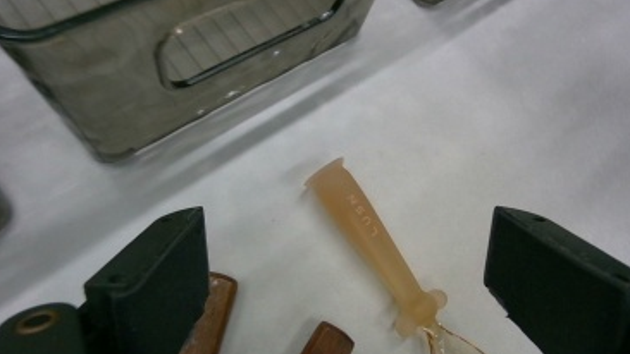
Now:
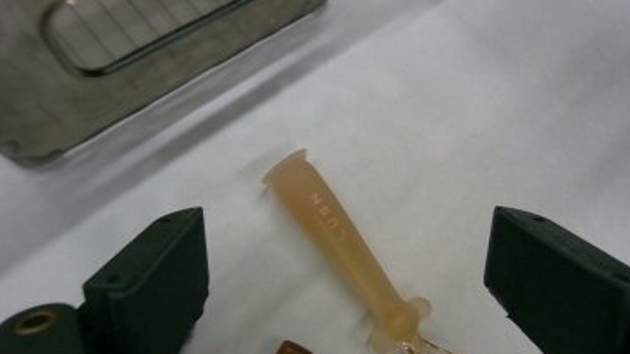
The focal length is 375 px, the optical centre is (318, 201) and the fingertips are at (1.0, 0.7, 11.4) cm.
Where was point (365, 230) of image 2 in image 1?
[391, 229]
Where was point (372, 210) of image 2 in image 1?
[396, 213]
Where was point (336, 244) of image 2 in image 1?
[368, 240]
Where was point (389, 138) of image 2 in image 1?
[411, 152]
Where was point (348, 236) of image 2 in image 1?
[379, 233]
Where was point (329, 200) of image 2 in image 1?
[363, 201]
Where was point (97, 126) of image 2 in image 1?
[164, 130]
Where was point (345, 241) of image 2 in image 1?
[376, 237]
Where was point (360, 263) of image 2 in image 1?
[388, 257]
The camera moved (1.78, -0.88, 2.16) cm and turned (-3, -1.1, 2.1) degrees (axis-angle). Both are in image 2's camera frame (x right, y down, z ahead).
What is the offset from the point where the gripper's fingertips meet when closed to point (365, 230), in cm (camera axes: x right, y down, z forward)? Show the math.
Same point in image 1: (391, 229)
Lens distortion: small
Corrected for the turn = (391, 229) rotated by (3, 1.1, -2.1) degrees = (399, 207)
Parallax in x = 399 - 365 = 34 px
Pixels from centre = 399 - 318 = 81 px
Depth = (focal length * move right - pixels from centre * move ahead) / parallax = (375 * 1.78 - 81 * 2.16) / 34 = (667.5 - 174.96) / 34 = 492.54 / 34 = 14.5 cm
Right of the camera = (x - centre x) * depth / focal length = (365 - 318) * 14.5 / 375 = 1.8 cm
Down from the camera = (y - centre y) * depth / focal length = (230 - 201) * 14.5 / 375 = 1.1 cm
From the fingertips = (right, down, depth) - fingertips = (1.8, 1.1, 14.5) - (1.0, 0.7, 11.4) = (0.8, 0.4, 3.1) cm
Is that point where the fingertips would close? no
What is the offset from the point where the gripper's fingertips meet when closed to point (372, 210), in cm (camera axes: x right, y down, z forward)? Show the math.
Same point in image 1: (396, 213)
Lens distortion: small
Corrected for the turn = (396, 213) rotated by (3, 1.1, -2.1) degrees = (404, 190)
Parallax in x = 404 - 372 = 32 px
Pixels from centre = 404 - 318 = 86 px
Depth = (focal length * move right - pixels from centre * move ahead) / parallax = (375 * 1.78 - 86 * 2.16) / 32 = (667.5 - 185.76) / 32 = 481.74 / 32 = 15.1 cm
Right of the camera = (x - centre x) * depth / focal length = (372 - 318) * 15.1 / 375 = 2.2 cm
Down from the camera = (y - centre y) * depth / focal length = (210 - 201) * 15.1 / 375 = 0.4 cm
From the fingertips = (right, down, depth) - fingertips = (2.2, 0.4, 15.1) - (1.0, 0.7, 11.4) = (1.2, -0.3, 3.7) cm
Is that point where the fingertips would close? no
